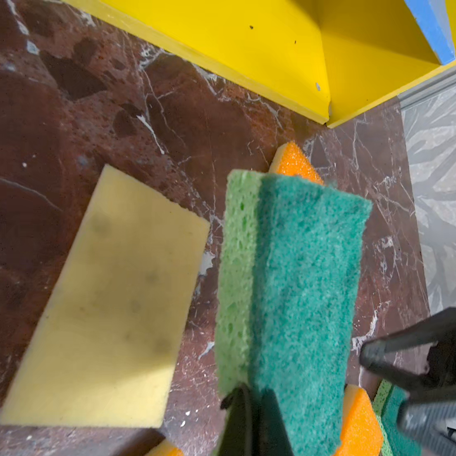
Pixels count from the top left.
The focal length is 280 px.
Q: The green-topped sponge seen at column 290, row 301 and the yellow-side-up sponge seen at column 110, row 309: which of them is farther from the lens?
A: yellow-side-up sponge
Q: To pick up the yellow-side-up sponge seen at column 110, row 309, how wide is it across, in inches? Digits only.
A: 2.8
